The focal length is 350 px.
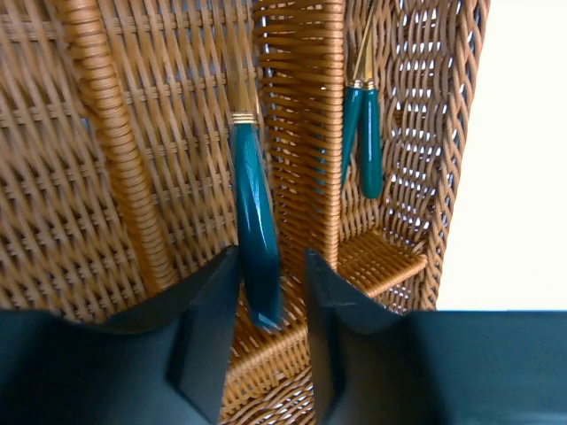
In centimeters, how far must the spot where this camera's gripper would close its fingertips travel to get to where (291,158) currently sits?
5.9

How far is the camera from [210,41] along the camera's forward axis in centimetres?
16.0

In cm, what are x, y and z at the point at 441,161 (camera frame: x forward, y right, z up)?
(21.6, 9.8, 3.4)

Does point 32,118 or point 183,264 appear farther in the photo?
point 183,264

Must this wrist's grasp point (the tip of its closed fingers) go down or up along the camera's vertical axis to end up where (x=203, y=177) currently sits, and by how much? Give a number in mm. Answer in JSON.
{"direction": "up", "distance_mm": 37}

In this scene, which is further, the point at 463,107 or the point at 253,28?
the point at 463,107

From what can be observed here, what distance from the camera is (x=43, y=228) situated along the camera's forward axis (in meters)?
0.150

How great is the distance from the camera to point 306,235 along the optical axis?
0.649 feet

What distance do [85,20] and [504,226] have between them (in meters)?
0.491

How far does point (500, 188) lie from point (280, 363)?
315 millimetres

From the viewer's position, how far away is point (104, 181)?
0.158 m

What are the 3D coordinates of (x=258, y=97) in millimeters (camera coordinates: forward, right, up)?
(183, -13, 62)

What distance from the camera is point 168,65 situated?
0.505 ft

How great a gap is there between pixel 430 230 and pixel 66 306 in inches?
8.72

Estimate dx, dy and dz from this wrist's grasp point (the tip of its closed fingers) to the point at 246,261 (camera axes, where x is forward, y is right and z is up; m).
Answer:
(-0.008, -0.009, -0.002)

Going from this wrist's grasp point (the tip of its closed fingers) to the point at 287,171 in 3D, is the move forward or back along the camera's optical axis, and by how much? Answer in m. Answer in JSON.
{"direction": "forward", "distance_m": 0.045}

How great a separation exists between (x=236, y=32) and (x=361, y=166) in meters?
0.120

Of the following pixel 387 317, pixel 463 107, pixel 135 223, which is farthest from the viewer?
pixel 463 107

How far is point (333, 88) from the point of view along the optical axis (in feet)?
0.472

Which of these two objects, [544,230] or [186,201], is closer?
[186,201]

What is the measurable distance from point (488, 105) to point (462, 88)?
0.155 metres

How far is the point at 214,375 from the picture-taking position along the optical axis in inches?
4.20

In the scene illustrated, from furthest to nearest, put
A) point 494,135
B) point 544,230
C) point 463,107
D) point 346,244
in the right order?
point 544,230 > point 494,135 > point 346,244 > point 463,107

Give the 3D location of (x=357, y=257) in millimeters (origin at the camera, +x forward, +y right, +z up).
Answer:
(247, 52, -29)

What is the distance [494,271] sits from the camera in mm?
485

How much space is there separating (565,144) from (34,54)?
567 mm

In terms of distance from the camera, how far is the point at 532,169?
0.427 meters
